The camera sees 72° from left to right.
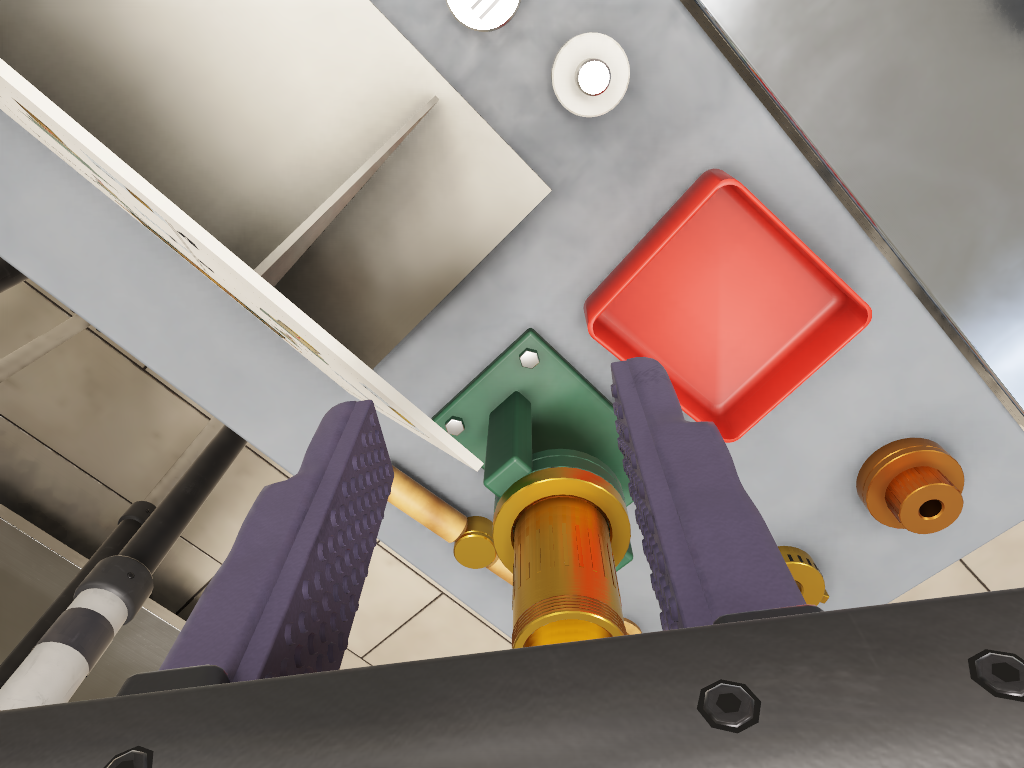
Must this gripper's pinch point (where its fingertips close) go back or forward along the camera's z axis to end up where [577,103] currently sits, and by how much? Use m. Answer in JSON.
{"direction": "forward", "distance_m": 0.239}

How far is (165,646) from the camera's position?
5.034 ft

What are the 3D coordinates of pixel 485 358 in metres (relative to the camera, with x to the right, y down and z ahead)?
(-0.018, -0.017, 0.480)

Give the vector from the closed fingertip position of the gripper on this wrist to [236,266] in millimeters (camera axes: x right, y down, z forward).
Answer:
(-67, -38, 27)

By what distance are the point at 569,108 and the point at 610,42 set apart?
0.039 metres

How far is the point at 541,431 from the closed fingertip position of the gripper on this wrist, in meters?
0.342

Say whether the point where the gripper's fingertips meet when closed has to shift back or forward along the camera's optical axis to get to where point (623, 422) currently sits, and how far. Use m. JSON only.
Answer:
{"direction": "back", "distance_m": 0.021}

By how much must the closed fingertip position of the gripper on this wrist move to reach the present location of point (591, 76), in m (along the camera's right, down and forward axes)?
(0.044, -0.168, 0.216)

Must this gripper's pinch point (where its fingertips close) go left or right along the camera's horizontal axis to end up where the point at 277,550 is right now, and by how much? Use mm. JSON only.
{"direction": "left", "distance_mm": 32}

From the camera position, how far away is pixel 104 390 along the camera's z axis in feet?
4.883

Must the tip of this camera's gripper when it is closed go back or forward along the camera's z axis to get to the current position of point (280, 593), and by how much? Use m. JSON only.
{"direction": "back", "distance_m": 0.055}

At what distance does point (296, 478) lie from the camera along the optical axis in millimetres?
124

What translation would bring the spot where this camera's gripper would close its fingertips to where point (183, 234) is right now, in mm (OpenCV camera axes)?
(-91, -50, 50)

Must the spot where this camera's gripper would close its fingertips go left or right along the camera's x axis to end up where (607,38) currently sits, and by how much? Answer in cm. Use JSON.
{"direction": "right", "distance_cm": 5.4}

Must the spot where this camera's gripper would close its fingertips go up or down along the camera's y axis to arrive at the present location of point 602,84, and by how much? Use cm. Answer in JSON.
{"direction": "up", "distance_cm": 16.4}

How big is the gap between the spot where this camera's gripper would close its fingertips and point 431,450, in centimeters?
36.6

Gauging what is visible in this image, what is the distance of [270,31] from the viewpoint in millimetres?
392

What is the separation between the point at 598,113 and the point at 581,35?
0.040 metres

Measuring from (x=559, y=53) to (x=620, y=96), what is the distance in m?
0.040

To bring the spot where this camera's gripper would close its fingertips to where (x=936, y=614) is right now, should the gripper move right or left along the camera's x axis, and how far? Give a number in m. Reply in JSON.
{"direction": "right", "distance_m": 0.039}
